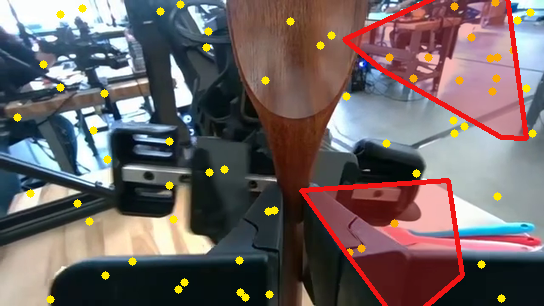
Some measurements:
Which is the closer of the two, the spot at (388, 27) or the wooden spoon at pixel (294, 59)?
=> wooden spoon at pixel (294, 59)
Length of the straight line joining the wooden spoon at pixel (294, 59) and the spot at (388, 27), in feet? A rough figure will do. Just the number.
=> 13
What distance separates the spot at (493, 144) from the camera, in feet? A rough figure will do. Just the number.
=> 8
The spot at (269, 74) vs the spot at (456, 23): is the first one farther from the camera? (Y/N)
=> N
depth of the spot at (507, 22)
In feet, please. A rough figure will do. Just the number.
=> 17
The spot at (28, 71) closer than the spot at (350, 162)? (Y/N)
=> N
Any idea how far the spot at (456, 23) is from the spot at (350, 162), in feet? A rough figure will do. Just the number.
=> 12
